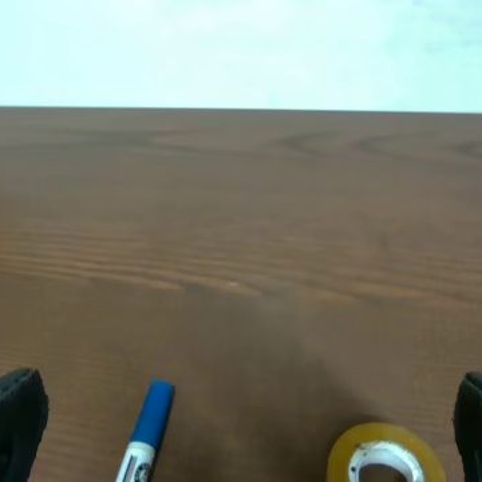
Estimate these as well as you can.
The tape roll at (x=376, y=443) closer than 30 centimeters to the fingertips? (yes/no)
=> Yes.
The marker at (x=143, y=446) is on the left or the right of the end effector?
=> My answer: left.
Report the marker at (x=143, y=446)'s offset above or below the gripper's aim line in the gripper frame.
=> Move the gripper 123 millimeters down.
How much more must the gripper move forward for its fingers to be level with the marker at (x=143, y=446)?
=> Still 85 millimeters.
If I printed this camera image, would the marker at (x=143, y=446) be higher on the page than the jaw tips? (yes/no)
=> No.
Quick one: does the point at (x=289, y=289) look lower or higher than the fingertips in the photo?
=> In the photo, the point at (x=289, y=289) appears higher than the fingertips.
